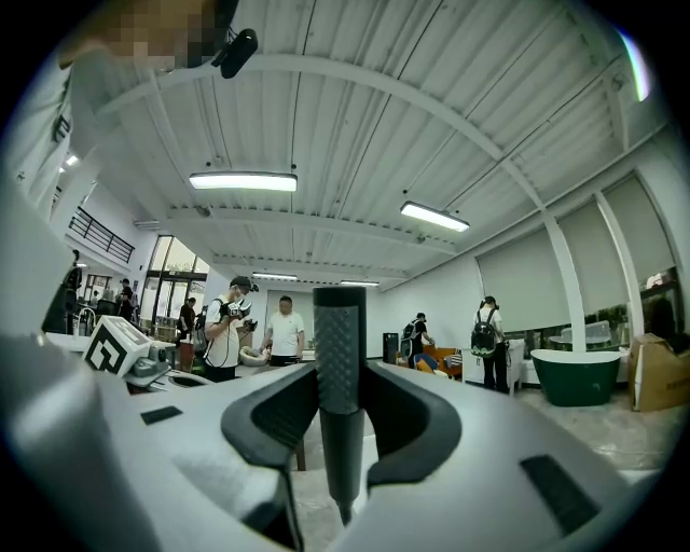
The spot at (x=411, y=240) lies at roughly 2.72 metres from the camera.
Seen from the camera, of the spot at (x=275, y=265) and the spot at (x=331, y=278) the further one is the spot at (x=331, y=278).
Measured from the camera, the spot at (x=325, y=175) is 1.66 metres away.
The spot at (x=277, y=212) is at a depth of 2.19 metres.
